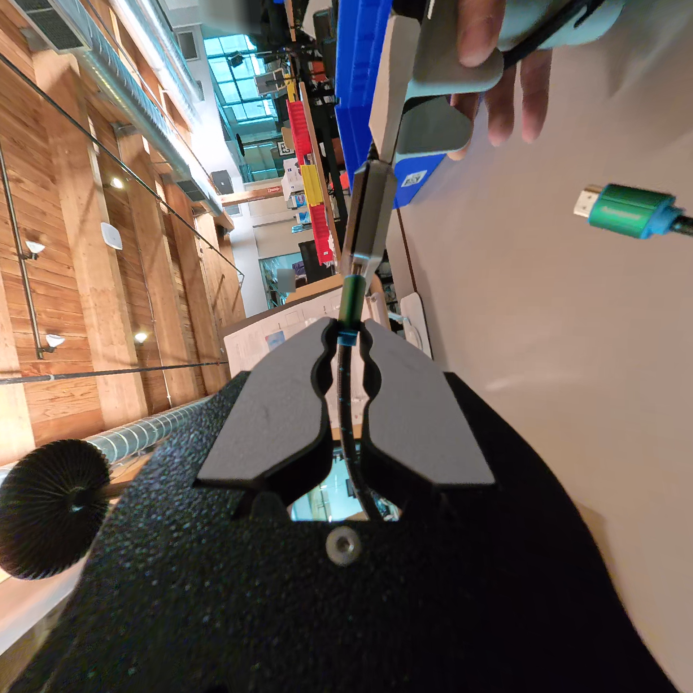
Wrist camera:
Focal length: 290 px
Query: Measure how far the surface at (171, 140) and the surface at (491, 247) are from each other. Answer in a sentence.
Result: I get 558.8 centimetres.
Query: Find the depth of the surface at (105, 287). Tell me briefly.
Result: Looks like 314.1 centimetres.
Query: Assess if the surface at (171, 140) is at a larger distance from the camera than the surface at (491, 247). Reply YES or NO.
Result: YES.
Query: Give the depth of the surface at (539, 147) relative to the camera. Tell me briefly.
Result: Roughly 24.0 centimetres from the viewpoint.
